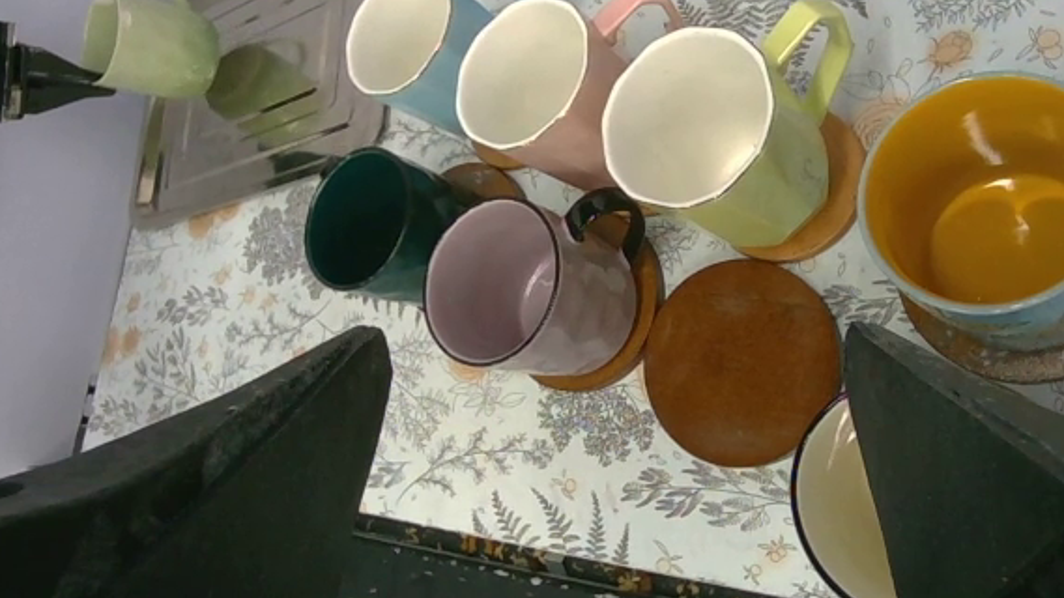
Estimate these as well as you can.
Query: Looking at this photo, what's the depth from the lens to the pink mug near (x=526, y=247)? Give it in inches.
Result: 18.3 in.
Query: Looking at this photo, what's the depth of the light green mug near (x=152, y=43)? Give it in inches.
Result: 27.8 in.
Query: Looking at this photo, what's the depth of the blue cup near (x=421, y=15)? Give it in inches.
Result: 18.5 in.
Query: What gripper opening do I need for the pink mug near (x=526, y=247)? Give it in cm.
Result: 11.3 cm.
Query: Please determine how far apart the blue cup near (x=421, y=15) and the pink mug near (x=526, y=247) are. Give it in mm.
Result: 148 mm.
